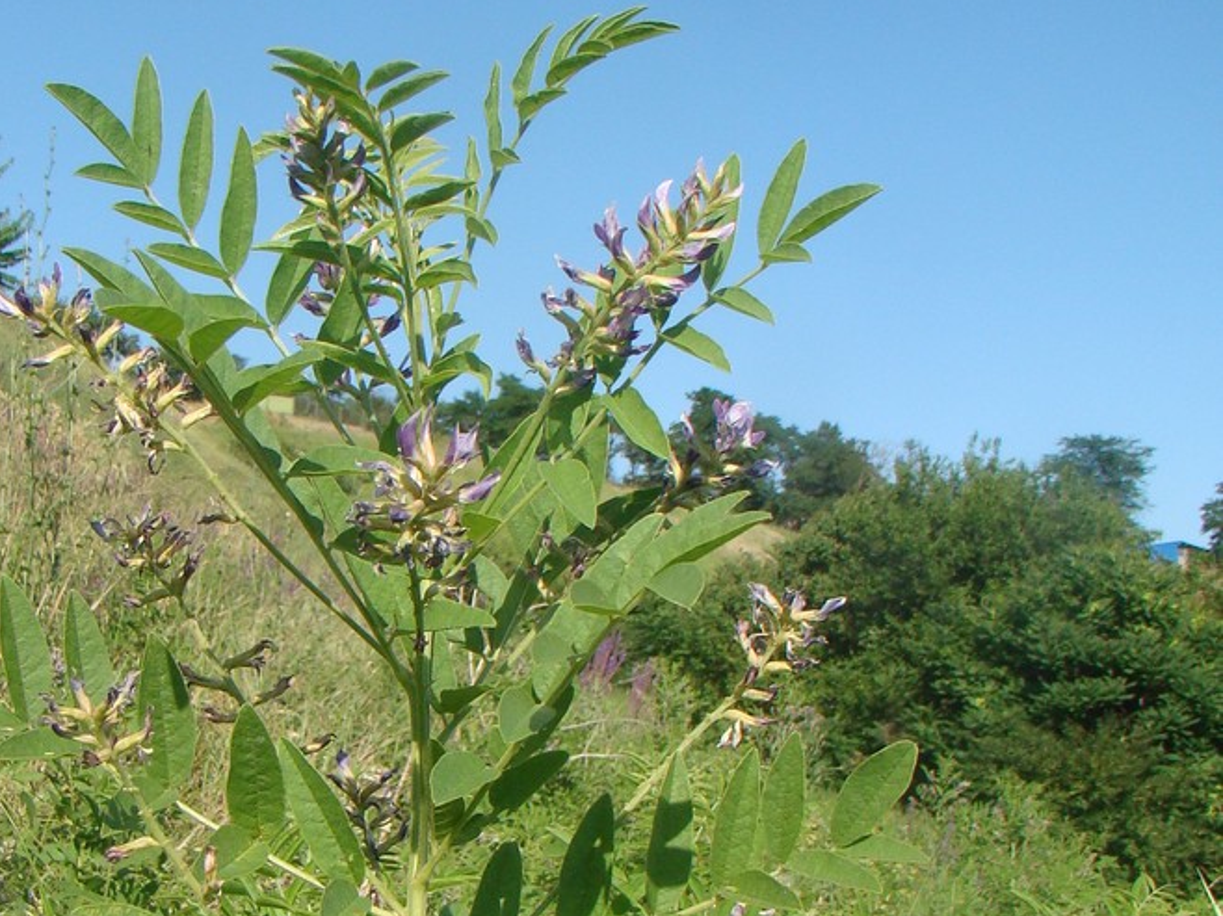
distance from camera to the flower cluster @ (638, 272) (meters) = 0.351
